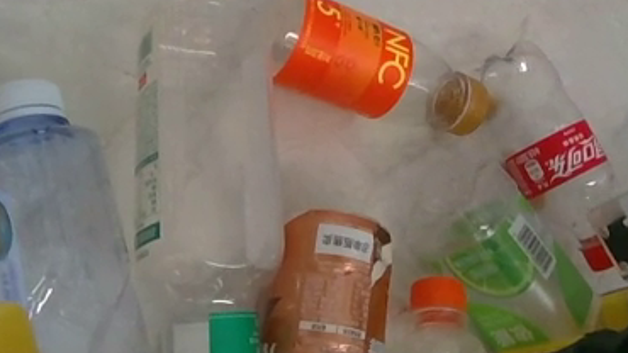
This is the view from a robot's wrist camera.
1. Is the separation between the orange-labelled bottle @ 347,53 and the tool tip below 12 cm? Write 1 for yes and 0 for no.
0
